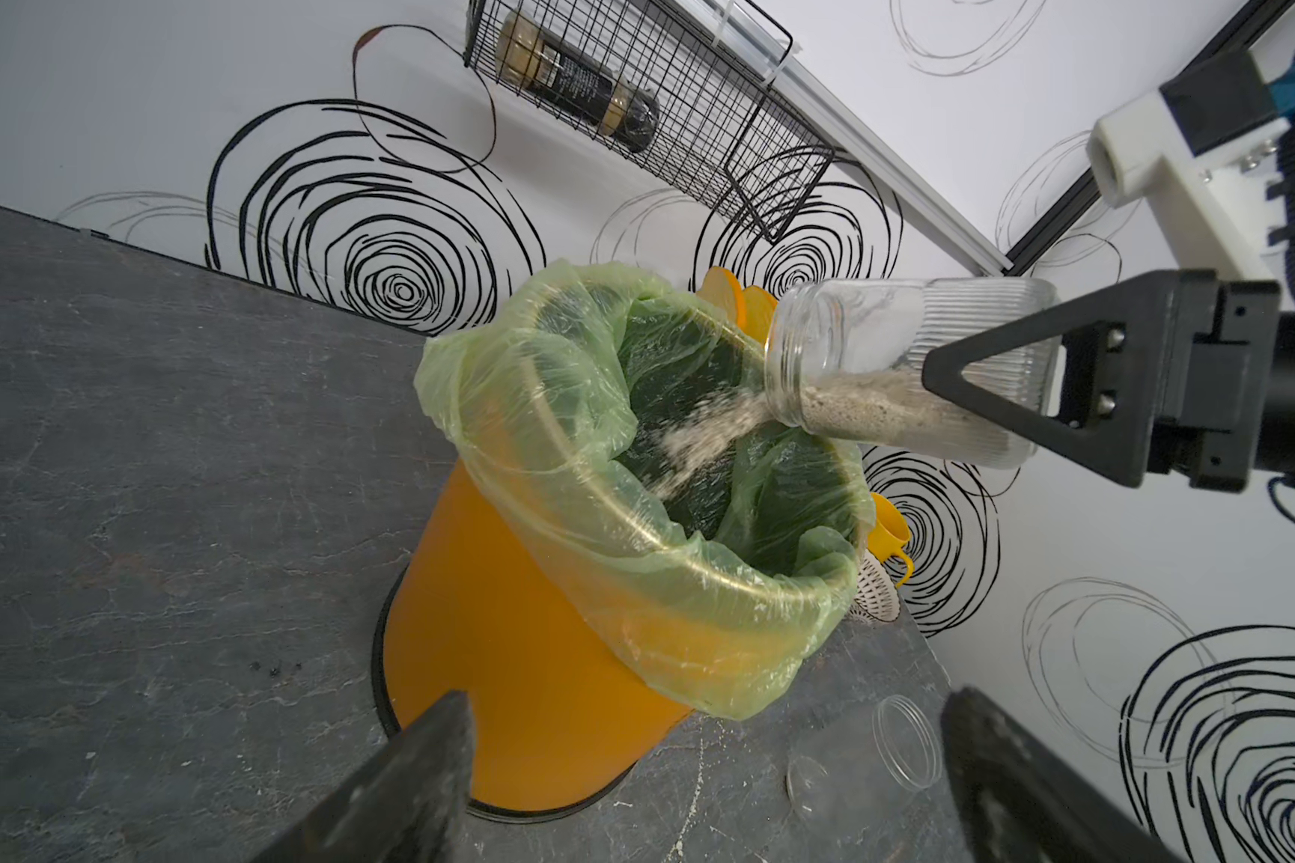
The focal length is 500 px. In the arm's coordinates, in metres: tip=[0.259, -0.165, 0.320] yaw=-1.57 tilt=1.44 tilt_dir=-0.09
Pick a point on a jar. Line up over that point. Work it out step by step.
Jar: at (855, 334)
Where the gripper would land: below the picture
Gap right in the picture ≈ 0.067 m
Gap up in the picture ≈ 0.172 m
Picture right, in the arm's axes = (cos(yaw), sin(yaw)) = (cos(-1.57), sin(-1.57)) = (0.001, -1.000)
Picture up, in the arm's axes = (-sin(yaw), cos(yaw)) = (1.000, 0.001)
Move = gap right · picture right + gap up · picture up = 0.067 · (0.001, -1.000) + 0.172 · (1.000, 0.001) = (0.172, -0.067) m
Target = tip + move = (0.259, -0.165) + (0.172, -0.067) = (0.431, -0.232) m
Length of the move = √(0.172² + (-0.067)²) = 0.185 m
Lined up already (within 0.02 m)? 0.185 ≥ 0.02, so no
